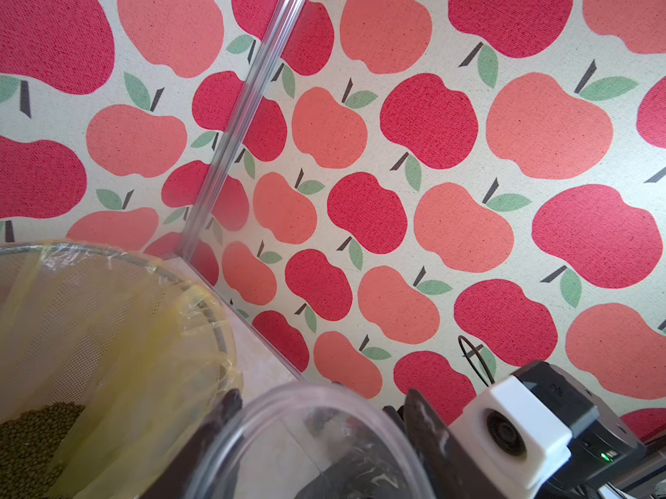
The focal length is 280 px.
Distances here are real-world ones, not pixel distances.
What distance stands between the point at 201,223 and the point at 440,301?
0.63m

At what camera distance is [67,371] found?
12.89 inches

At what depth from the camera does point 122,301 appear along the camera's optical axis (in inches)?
11.95

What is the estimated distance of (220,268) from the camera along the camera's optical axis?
2.567 ft

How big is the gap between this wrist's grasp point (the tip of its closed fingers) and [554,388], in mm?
117

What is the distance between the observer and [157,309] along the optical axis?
11.92 inches

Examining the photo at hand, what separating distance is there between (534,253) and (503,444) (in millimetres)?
491

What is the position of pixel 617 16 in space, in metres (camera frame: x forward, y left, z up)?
(0.430, -0.427, 0.329)

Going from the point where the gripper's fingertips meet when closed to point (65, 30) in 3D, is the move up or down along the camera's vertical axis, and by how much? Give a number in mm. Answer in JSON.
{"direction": "up", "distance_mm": 315}

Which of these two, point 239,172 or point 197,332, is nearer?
point 197,332

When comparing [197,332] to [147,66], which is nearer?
[197,332]

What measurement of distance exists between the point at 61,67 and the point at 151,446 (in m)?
0.46

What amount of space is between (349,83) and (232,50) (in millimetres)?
249

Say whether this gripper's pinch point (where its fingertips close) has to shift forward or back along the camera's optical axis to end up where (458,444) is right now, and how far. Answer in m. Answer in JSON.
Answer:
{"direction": "back", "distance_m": 0.025}

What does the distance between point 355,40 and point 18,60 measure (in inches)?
20.64

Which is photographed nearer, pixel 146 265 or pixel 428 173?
pixel 146 265

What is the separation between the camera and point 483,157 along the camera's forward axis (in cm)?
52.2

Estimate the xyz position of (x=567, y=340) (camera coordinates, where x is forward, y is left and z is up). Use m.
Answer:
(0.536, -0.433, -0.157)

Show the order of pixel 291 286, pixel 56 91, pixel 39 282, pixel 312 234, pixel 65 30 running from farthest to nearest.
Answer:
1. pixel 291 286
2. pixel 312 234
3. pixel 56 91
4. pixel 65 30
5. pixel 39 282

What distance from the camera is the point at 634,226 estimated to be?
1.547ft

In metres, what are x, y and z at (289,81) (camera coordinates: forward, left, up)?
(0.624, 0.101, 0.357)

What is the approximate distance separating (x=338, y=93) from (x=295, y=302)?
18.49 inches

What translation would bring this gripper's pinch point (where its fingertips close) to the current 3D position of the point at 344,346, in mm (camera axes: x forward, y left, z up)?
(595, -30, -174)

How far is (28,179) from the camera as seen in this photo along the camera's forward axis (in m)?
0.40

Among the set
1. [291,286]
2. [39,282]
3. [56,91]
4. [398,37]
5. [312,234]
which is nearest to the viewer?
[39,282]

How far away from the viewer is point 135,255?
300mm

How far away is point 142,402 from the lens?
0.28 m
